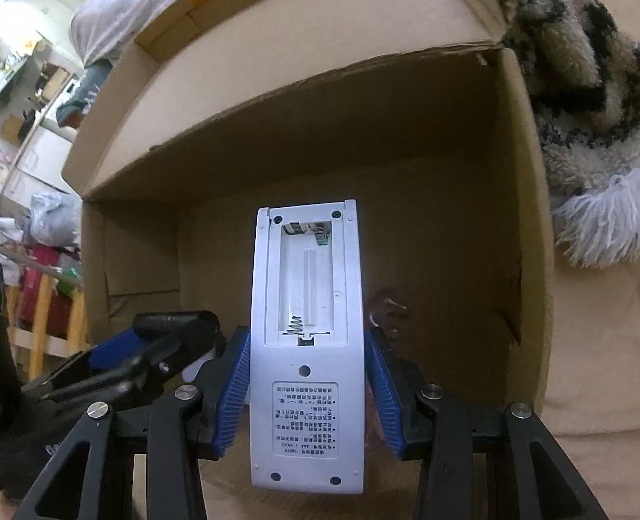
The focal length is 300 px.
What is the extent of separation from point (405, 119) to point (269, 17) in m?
0.108

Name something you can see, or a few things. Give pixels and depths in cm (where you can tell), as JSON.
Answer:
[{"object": "furry black-and-white blanket", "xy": [589, 103]}, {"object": "beige bed cover", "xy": [610, 336]}, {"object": "white remote control", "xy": [306, 340], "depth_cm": 10.7}]

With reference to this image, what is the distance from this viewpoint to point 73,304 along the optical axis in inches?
47.46

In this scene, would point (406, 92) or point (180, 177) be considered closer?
point (406, 92)

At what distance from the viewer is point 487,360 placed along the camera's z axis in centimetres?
15.3

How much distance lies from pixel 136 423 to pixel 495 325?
175 mm

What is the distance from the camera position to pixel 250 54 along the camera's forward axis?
0.402 ft

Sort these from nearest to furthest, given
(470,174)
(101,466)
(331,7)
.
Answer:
(101,466), (331,7), (470,174)

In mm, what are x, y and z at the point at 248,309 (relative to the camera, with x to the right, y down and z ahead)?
(-56, 39, 233)

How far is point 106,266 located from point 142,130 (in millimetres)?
119

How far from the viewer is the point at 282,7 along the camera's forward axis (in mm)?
138

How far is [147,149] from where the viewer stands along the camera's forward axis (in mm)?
135

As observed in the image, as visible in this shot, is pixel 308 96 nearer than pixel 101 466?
No

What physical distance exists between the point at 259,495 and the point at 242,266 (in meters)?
0.196

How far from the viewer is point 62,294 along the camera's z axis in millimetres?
1357

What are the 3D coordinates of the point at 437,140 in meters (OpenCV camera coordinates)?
(0.062, -0.062, 0.142)

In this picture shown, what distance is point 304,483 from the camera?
0.288 feet

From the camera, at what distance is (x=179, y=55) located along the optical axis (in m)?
0.204
